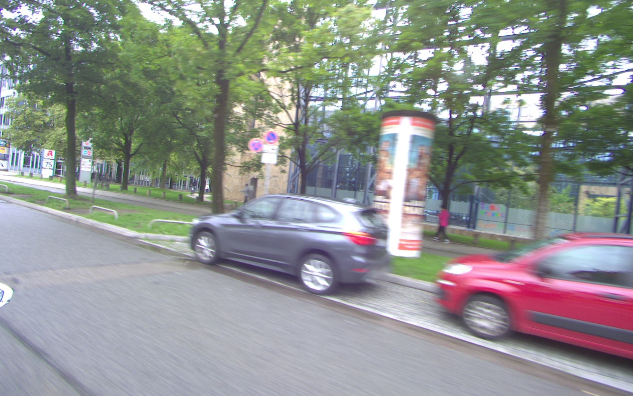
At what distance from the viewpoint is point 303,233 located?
560cm

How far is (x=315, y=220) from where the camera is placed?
18.2ft

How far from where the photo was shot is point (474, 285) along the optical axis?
436cm

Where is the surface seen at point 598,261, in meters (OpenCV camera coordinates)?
(4.19, 0.78, 4.85)

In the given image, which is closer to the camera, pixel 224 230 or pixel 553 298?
pixel 553 298

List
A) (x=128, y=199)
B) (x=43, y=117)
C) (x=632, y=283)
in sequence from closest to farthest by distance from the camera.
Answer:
(x=632, y=283), (x=128, y=199), (x=43, y=117)

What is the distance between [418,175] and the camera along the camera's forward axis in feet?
28.1

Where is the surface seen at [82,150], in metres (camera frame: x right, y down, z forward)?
(-23.96, -5.55, 33.09)

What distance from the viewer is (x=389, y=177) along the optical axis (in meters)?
8.67

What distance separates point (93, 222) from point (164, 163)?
27600 mm

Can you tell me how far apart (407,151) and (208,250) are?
5.42m

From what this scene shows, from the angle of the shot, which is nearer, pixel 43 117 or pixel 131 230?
pixel 131 230

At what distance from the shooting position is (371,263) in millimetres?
5278

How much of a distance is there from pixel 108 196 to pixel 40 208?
8.17 metres

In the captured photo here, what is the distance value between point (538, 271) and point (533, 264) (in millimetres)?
92

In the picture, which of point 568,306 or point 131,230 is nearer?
point 568,306

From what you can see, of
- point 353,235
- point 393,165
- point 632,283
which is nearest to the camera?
point 632,283

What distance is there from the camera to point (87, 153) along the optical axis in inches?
1320

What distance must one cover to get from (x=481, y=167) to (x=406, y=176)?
8.80 meters

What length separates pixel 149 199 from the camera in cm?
2053

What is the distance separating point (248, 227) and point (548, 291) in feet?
15.5

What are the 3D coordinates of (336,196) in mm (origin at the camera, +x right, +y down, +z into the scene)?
(1648, -879, 29196)

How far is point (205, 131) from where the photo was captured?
17.5 meters
